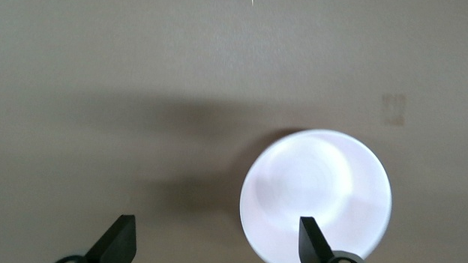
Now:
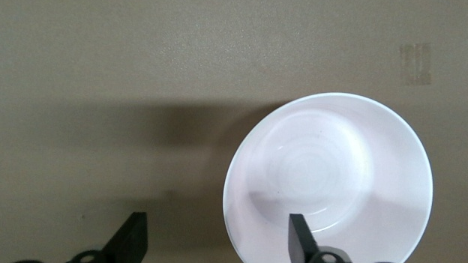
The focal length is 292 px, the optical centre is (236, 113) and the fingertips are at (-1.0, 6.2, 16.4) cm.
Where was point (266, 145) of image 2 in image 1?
[273, 159]
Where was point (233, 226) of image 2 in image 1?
[244, 216]
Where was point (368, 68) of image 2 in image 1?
[356, 109]
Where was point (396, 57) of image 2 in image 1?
[378, 102]
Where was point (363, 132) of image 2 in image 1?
[347, 158]
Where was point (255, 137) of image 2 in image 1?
[266, 154]
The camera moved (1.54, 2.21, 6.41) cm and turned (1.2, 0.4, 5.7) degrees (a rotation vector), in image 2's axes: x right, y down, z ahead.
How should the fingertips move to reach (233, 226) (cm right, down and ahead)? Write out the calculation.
Match in image 1: (244, 216)
Lens distortion: small
With the camera's turn undone = (244, 216) rotated by (-1.2, -0.4, -5.7) degrees = (253, 222)
Parallax in x = 253 - 233 = 20 px
Pixels from centre = 253 - 236 = 17 px
Depth = (focal length · move right - pixels from centre · move ahead) / parallax = (292 · 1.54 - 17 · 6.41) / 20 = (449.68 - 108.97) / 20 = 340.71 / 20 = 17.0 cm
Right of the camera = (x - centre x) · depth / focal length = (233 - 236) · 17.0 / 292 = -0.2 cm
Down from the camera = (y - centre y) · depth / focal length = (226 - 113) · 17.0 / 292 = 6.6 cm
From the fingertips = (right, down, depth) - fingertips = (-0.2, 6.6, 17.0) - (-1.0, 6.2, 16.4) = (0.8, 0.4, 0.6) cm
Between the fingers? maybe
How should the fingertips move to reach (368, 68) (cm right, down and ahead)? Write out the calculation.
Match in image 1: (356, 109)
Lens distortion: small
With the camera's turn undone = (356, 109) rotated by (-1.2, -0.4, -5.7) degrees = (353, 103)
Parallax in y = 103 - 68 = 35 px
Pixels from centre = 103 - 113 = -10 px
Depth = (focal length · move down - pixels from centre · move ahead) / parallax = (292 · 2.21 - (-10) · 6.41) / 35 = (645.32 - (-64.1)) / 35 = 709.42 / 35 = 20.3 cm
Right of the camera = (x - centre x) · depth / focal length = (368 - 236) · 20.3 / 292 = 9.2 cm
Down from the camera = (y - centre y) · depth / focal length = (68 - 113) · 20.3 / 292 = -3.1 cm
From the fingertips = (right, down, depth) - fingertips = (9.2, -3.1, 20.3) - (-1.0, 6.2, 16.4) = (10.2, -9.3, 3.9) cm
Between the fingers? no
